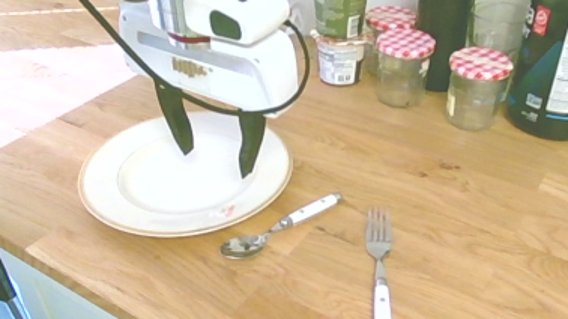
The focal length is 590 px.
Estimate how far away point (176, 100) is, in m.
0.635
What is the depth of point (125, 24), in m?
0.594
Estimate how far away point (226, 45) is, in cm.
52.5
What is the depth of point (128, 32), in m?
0.598
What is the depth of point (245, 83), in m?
0.553
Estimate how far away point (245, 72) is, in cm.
54.6
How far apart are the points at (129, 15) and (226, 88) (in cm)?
12.2
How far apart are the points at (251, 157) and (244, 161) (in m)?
0.009
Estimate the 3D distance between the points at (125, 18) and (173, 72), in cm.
7.0
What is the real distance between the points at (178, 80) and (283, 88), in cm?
12.4
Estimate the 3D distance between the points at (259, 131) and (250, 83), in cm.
7.6
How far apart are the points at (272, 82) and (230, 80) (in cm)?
5.3
